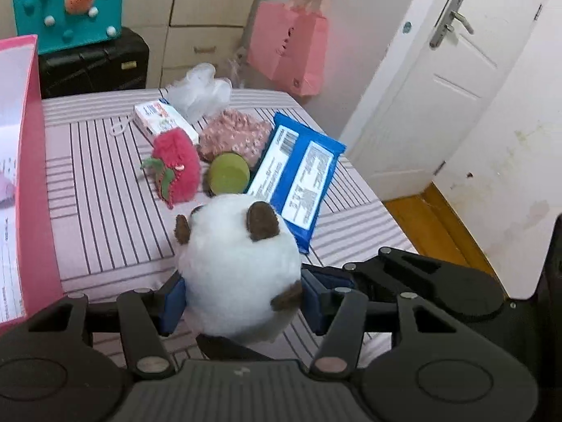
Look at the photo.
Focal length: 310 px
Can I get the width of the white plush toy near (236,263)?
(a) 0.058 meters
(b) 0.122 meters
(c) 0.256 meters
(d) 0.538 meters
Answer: (a)
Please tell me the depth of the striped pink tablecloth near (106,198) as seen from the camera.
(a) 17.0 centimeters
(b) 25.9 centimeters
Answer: (b)
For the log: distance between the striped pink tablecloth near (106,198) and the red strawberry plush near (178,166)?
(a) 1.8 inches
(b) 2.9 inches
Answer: (b)
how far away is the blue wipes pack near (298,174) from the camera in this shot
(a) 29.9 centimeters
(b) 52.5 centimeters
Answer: (a)
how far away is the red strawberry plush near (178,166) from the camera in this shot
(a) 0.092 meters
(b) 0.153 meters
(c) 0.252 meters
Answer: (c)
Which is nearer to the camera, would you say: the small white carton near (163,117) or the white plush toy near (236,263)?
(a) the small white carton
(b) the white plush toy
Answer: (b)
